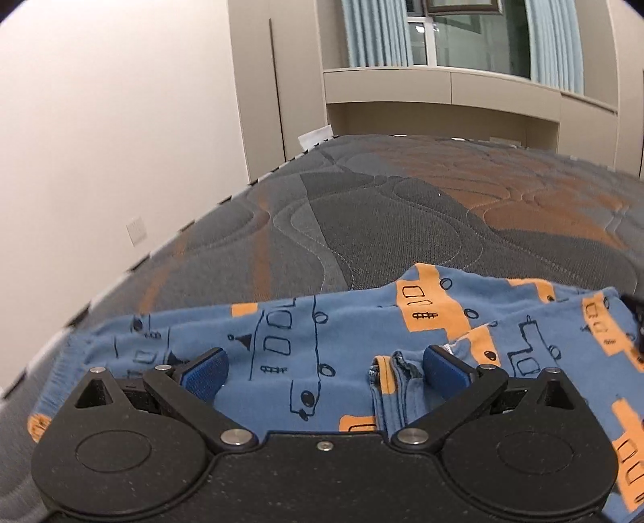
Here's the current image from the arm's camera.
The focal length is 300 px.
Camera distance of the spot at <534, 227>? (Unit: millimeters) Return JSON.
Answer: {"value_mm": 328}
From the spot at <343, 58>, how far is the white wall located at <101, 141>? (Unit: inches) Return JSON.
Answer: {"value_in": 64.3}
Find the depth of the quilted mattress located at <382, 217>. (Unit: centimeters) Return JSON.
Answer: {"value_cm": 36.8}
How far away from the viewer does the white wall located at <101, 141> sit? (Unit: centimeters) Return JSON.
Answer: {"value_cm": 83.6}
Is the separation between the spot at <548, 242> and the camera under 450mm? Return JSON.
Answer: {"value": true}
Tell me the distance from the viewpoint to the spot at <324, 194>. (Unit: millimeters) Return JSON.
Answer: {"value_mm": 457}
